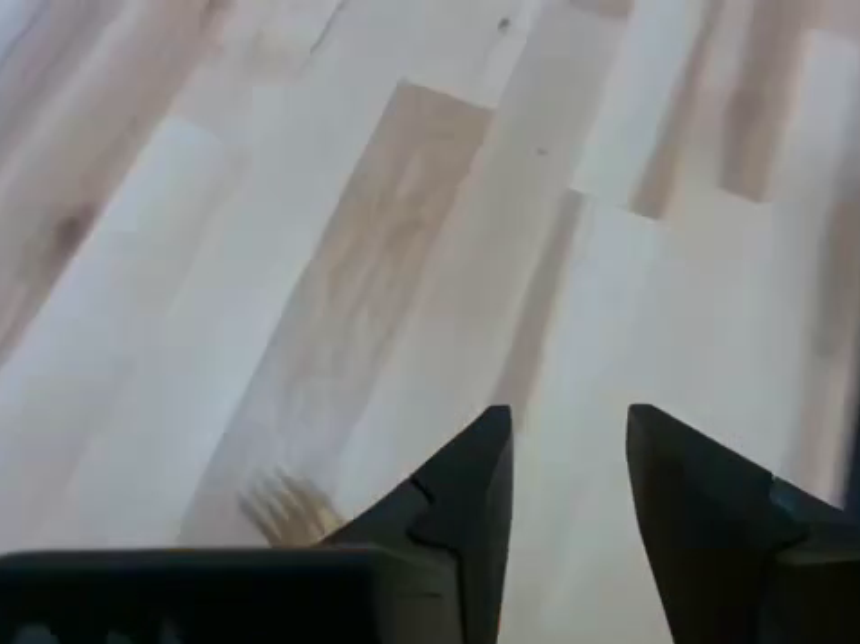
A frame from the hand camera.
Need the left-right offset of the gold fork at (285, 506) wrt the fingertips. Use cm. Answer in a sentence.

The left-right offset of the gold fork at (285, 506) with respect to the end effector is 9.6 cm left.

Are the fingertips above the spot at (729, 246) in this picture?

No.

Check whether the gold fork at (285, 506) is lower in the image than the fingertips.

Yes.

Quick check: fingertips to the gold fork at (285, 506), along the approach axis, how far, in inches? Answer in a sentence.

Looking down the gripper's axis, the fingertips are behind the gold fork at (285, 506) by 3.3 in.

